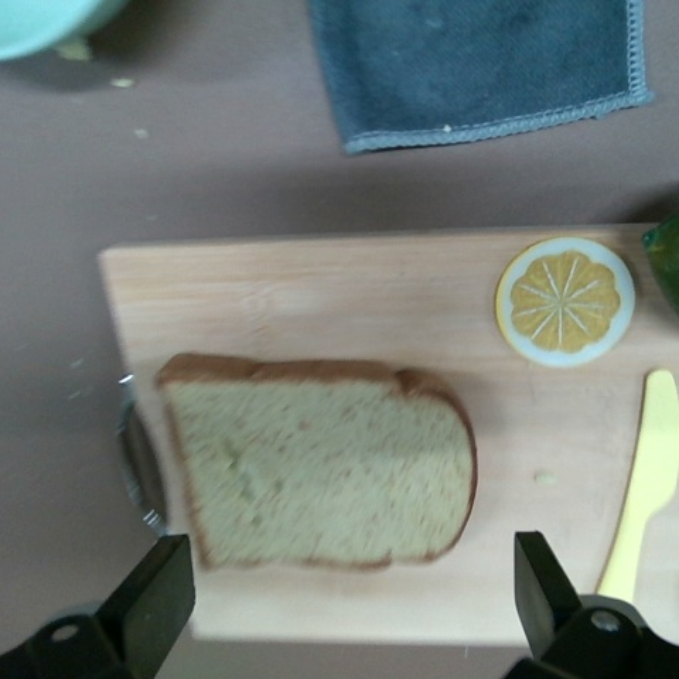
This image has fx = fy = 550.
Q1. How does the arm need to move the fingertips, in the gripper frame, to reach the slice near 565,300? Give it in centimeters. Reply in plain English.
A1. To get to the slice near 565,300: 8.6 cm right, 6.9 cm up and 7.8 cm forward.

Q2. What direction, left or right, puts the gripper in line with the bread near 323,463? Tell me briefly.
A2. Confirmed: left.

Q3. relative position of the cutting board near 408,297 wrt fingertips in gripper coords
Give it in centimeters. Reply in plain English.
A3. 1.9 cm right, 6.9 cm up and 8.8 cm forward, relative to the hand.

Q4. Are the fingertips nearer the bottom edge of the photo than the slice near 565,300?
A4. Yes.

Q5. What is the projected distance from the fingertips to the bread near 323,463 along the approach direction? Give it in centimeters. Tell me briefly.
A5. Estimated 9.6 cm.

